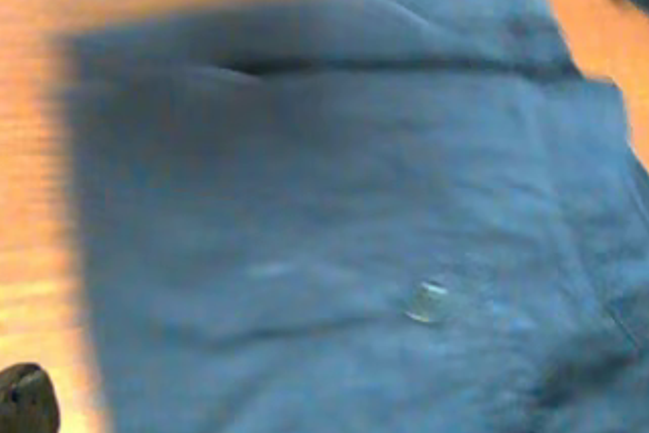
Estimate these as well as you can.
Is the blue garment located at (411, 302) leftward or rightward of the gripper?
right
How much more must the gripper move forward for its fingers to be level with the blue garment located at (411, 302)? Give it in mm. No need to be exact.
133
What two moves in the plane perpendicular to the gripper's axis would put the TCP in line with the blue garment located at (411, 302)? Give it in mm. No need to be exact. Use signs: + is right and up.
(16, -86)
